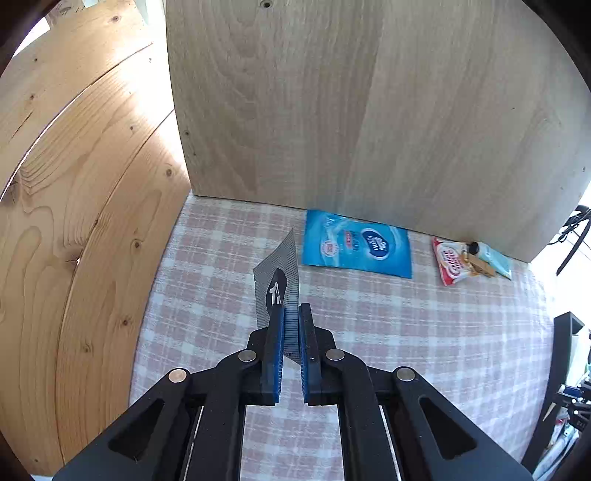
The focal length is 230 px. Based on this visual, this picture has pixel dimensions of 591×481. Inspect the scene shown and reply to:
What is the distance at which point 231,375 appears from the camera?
0.205 feet

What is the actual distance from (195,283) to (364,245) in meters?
0.17

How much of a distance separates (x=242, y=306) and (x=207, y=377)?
0.427 ft

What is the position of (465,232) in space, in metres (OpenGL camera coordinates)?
(0.202, 0.023, -0.211)

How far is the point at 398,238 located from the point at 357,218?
5.1 cm

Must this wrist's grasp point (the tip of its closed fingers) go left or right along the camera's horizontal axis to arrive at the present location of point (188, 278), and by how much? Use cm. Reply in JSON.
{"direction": "left", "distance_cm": 10.1}

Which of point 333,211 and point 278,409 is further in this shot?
point 333,211

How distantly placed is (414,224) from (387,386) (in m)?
0.21

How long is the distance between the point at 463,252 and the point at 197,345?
300mm

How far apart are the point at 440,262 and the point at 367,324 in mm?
109

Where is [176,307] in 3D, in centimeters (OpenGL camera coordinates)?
(-11.0, -5.2, -18.9)

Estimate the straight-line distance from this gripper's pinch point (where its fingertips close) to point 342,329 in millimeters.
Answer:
82

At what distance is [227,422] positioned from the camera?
43 mm

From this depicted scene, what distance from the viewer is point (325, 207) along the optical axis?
22.8 cm

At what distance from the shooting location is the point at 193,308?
191 mm

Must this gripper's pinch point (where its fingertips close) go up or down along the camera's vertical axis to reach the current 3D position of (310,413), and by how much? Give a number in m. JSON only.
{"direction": "down", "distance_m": 0.104}

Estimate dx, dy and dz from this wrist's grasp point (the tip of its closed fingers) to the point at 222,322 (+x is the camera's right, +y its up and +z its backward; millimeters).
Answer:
(-63, -28, -57)

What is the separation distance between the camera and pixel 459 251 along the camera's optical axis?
21.4cm

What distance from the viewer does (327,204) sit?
0.738 feet

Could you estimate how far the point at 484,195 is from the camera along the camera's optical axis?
160 mm

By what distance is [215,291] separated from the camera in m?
0.20

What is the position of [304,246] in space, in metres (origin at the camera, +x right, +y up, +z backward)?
(0.011, 0.005, -0.215)

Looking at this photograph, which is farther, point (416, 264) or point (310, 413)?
point (416, 264)

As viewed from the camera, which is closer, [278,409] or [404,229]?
[278,409]

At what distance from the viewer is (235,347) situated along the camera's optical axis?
7.07 inches
